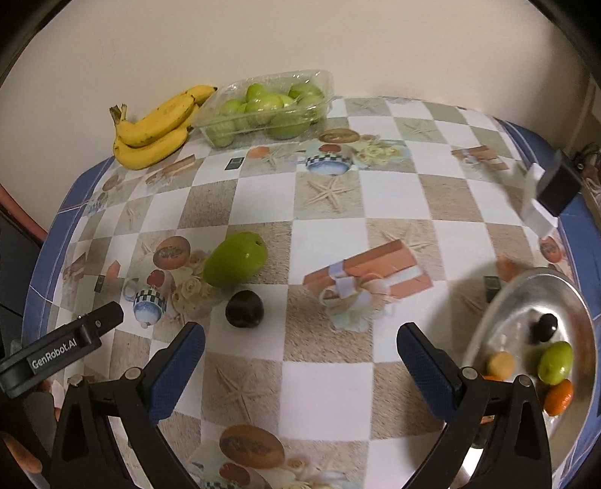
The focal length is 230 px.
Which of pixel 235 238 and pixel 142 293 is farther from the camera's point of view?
pixel 142 293

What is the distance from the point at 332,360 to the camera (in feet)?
0.493

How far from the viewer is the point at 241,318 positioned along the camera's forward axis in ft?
0.512

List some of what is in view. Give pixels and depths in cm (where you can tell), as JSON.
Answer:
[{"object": "loose green fruit", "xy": [235, 265], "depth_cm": 16.7}, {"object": "dark plum", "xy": [245, 309], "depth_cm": 15.7}, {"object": "dark fruit", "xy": [544, 326]}, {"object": "metal plate", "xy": [500, 301]}, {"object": "dark box", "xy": [559, 188]}]

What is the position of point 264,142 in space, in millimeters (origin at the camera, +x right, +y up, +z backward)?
(-47, 136, -283)

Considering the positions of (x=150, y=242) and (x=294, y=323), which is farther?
(x=150, y=242)

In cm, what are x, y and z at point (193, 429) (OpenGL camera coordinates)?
(-8.9, -15.1, -13.0)

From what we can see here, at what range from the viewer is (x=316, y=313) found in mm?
169

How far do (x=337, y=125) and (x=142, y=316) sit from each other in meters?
0.331

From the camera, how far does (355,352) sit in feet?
0.493

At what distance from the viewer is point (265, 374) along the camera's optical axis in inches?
5.95

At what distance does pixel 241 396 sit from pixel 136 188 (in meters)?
0.336

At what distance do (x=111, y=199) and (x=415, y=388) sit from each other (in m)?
0.487

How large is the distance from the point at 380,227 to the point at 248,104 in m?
0.226

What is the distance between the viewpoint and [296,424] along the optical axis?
129mm

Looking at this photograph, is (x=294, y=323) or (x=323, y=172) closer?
(x=294, y=323)

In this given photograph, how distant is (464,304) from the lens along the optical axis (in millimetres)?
150

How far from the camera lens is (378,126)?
27.1cm
